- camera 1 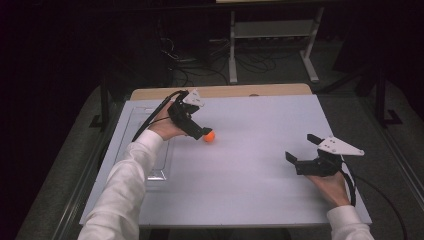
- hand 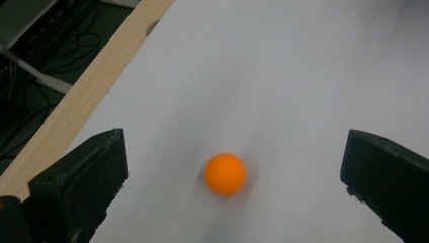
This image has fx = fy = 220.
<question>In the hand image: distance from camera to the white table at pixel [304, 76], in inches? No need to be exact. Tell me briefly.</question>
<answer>11 in, roughly.</answer>
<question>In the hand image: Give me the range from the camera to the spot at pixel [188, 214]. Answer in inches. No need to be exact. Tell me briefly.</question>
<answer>The spot at pixel [188, 214] sits about 9 in away.</answer>
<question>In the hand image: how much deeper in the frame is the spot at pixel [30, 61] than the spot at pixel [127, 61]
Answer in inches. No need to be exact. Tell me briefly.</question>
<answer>The gap is 47 in.</answer>
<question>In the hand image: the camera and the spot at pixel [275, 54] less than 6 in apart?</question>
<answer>no</answer>
